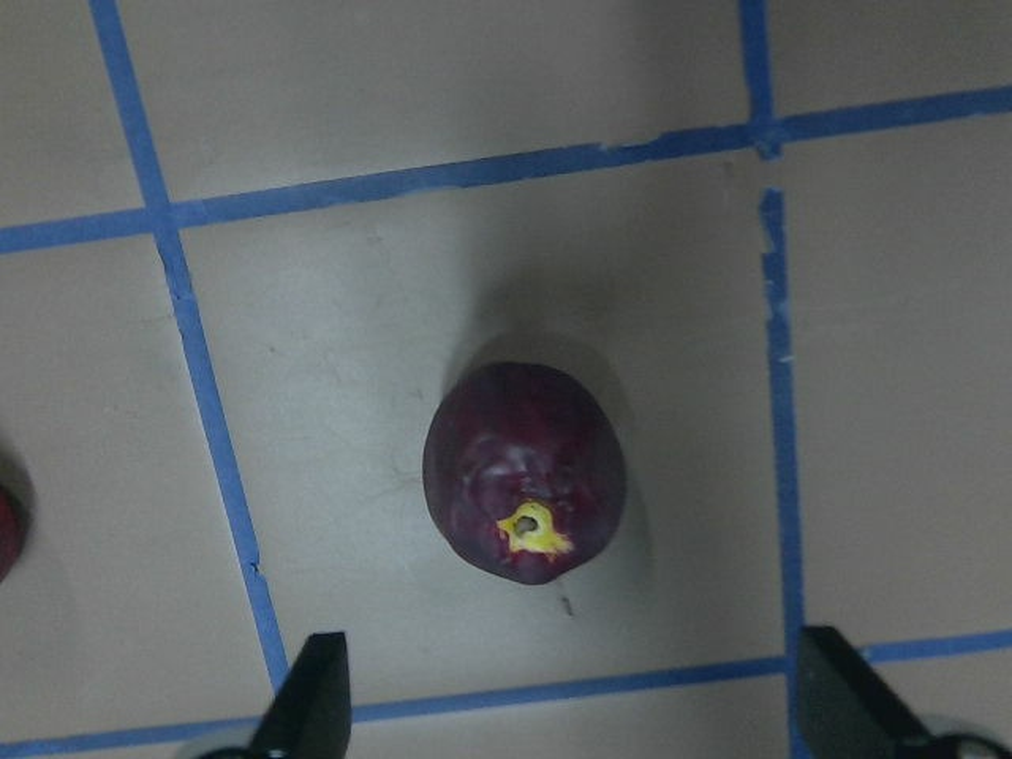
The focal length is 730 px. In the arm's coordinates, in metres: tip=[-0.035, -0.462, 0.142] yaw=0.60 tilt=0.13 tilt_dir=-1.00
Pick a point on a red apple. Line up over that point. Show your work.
Red apple: pixel (522, 462)
Where the gripper would land: (550, 500)
Gap right in the image ≈ -0.009 m
Gap up in the image ≈ 0.012 m
Image right, in the arm's axes = (cos(yaw), sin(yaw)) = (cos(0.60), sin(0.60)) = (0.825, 0.565)
Image up, in the arm's axes = (-sin(yaw), cos(yaw)) = (-0.565, 0.825)
Move = gap right · image right + gap up · image up = -0.009 · (0.825, 0.565) + 0.012 · (-0.565, 0.825) = (-0.014, 0.005) m
New position = tip + move = (-0.035, -0.462) + (-0.014, 0.005) = (-0.049, -0.457) m
Length of the move = √((-0.014)² + 0.005²) = 0.015 m
Lined up before the move (within 0.02 m)? 0.015 < 0.02, so yes
